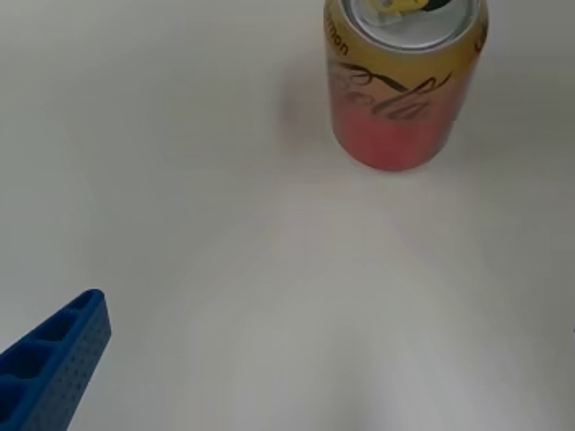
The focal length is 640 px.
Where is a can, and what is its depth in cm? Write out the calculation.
Pixel: (402, 39)
Edges: (323, 23), (470, 79)
Apparent size = sqrt((470 - 323)^2 + (79 - 23)^2) = 157 px
Physical size: about 6.4 cm
Distance from the camera = focal length * physical size / apparent size = 640 * 6.4 / 157 = 26.1 cm
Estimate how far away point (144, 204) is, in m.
0.340
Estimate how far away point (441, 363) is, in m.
0.309
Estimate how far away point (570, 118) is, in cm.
35.9
